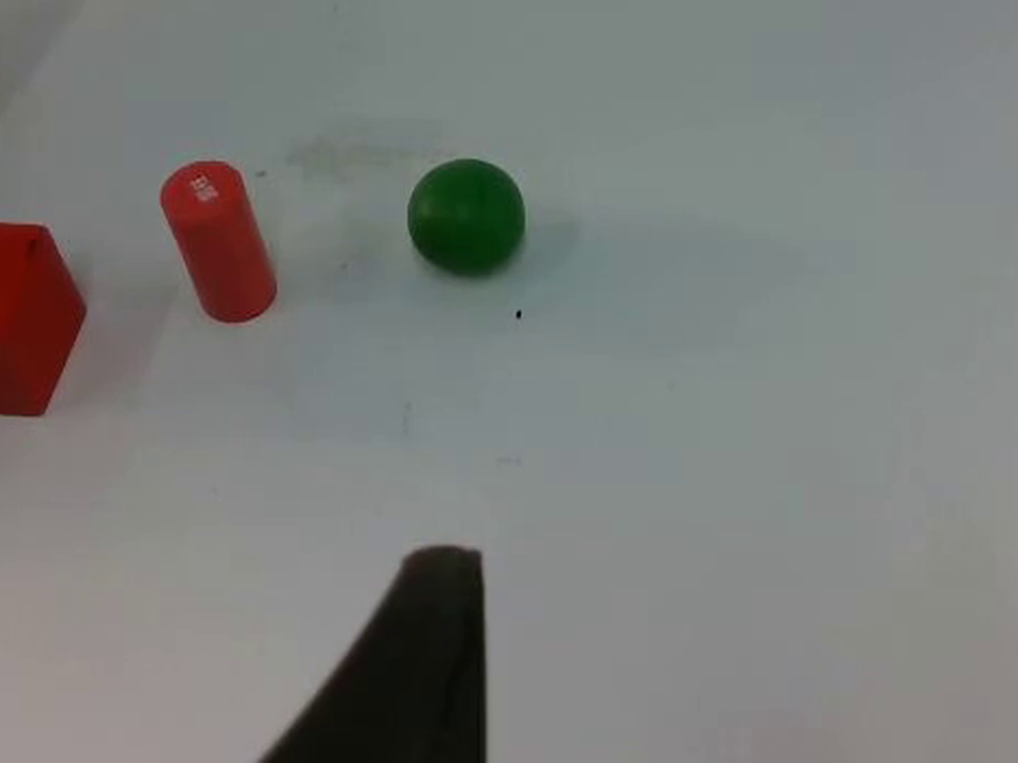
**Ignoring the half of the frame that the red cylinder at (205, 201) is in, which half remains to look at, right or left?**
right

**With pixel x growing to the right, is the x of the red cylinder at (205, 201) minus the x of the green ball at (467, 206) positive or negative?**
negative

